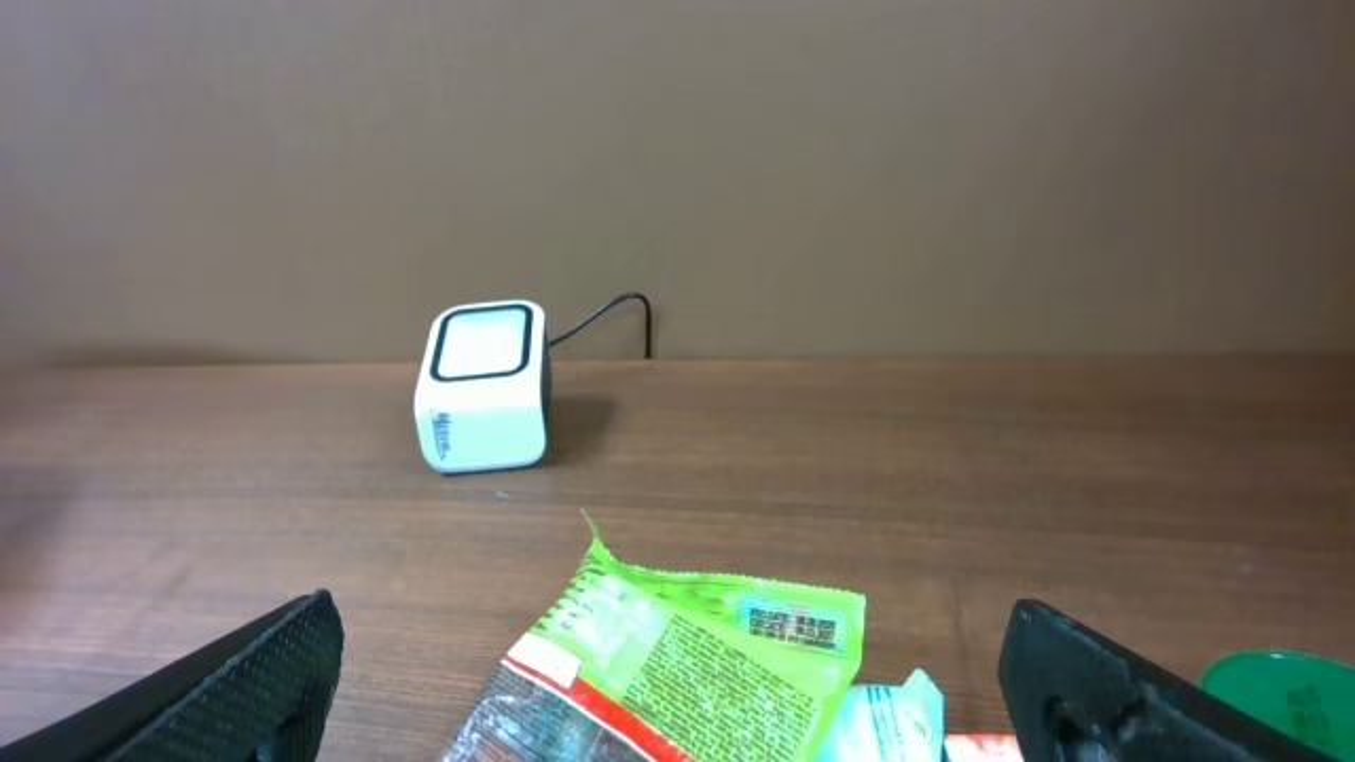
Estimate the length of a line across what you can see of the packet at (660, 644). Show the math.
Actual span: about 13.2 cm
Endpoints: (515, 644), (860, 644)
Apparent span = 860 - 515 = 345 px
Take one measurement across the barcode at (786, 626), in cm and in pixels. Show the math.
Actual span: about 3.1 cm
Endpoints: (748, 620), (834, 635)
Apparent span = sqrt((834 - 748)^2 + (635 - 620)^2) = 87 px
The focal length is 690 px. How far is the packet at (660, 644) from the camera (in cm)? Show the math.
Depth = focal length * actual span / apparent span = 690 * 13.2 / 345 = 26.4 cm
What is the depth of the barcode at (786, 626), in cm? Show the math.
Depth = focal length * actual span / apparent span = 690 * 3.1 / 87 = 24.6 cm
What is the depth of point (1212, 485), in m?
0.413
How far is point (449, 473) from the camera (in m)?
0.494
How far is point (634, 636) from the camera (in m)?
0.255
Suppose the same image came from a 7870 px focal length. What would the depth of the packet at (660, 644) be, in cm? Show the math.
Depth = focal length * actual span / apparent span = 7870 * 13.2 / 345 = 301.1 cm
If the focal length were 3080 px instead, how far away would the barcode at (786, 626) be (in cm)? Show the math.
Depth = focal length * actual span / apparent span = 3080 * 3.1 / 87 = 109.7 cm
